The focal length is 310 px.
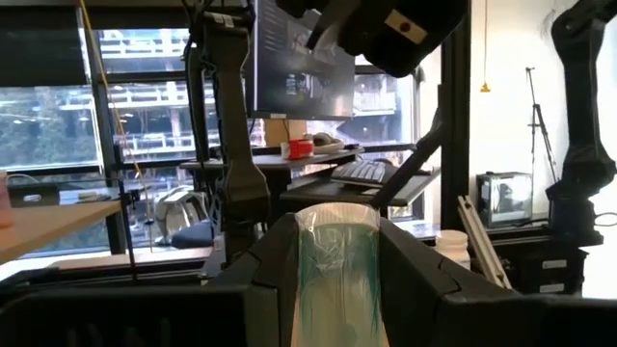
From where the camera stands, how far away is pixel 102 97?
2.650 meters

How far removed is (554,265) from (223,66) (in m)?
0.649

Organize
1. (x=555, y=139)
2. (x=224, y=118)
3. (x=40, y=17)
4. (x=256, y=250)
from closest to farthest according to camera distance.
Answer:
(x=256, y=250) < (x=224, y=118) < (x=40, y=17) < (x=555, y=139)

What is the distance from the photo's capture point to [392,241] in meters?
0.080

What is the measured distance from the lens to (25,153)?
2563 mm

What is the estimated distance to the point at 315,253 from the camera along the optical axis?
86 millimetres

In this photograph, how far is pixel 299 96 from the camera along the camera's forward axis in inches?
36.46

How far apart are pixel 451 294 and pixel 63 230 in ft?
1.303

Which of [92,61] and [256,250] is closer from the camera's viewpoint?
[256,250]

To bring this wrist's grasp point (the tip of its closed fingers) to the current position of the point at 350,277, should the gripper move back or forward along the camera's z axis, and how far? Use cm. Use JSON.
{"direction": "back", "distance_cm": 2.5}

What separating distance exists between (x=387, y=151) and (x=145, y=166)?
2.261m

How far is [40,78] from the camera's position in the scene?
8.281 feet

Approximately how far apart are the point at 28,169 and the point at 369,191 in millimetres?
3092

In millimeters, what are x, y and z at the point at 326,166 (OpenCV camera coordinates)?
(50, -34, 1047)

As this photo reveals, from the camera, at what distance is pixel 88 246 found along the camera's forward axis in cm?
252.8

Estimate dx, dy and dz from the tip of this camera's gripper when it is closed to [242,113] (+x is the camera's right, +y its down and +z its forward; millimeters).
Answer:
(-118, -118, 381)

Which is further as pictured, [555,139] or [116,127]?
[555,139]

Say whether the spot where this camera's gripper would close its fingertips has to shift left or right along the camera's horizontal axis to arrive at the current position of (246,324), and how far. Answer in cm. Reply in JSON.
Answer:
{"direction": "left", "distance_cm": 1.8}

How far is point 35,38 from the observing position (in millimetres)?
2487

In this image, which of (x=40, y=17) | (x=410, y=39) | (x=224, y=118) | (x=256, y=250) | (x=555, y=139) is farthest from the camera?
(x=555, y=139)

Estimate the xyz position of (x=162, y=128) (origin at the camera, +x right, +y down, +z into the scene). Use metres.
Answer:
(-1.332, -0.426, 2.778)

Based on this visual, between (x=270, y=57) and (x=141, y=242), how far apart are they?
7.689 feet

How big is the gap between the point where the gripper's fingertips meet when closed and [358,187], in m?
0.726

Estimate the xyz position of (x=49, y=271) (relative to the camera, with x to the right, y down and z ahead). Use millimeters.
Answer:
(-442, 161, 521)

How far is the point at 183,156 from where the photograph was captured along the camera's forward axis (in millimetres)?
2822

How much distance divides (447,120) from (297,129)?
65.7 cm

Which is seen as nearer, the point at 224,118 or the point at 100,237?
the point at 224,118
